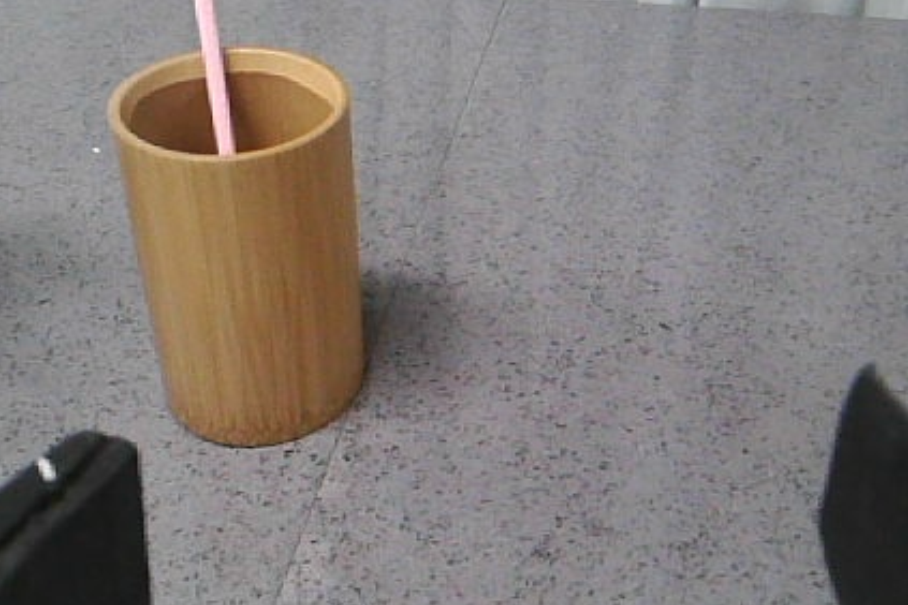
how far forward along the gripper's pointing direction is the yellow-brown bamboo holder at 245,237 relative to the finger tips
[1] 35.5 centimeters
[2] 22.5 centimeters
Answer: [2]
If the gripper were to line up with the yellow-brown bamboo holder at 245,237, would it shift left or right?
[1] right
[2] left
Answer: [2]
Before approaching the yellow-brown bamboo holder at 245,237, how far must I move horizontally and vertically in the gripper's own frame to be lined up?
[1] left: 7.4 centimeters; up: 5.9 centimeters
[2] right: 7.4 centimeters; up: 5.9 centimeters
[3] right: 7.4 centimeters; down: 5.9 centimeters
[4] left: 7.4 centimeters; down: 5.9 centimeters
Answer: [4]
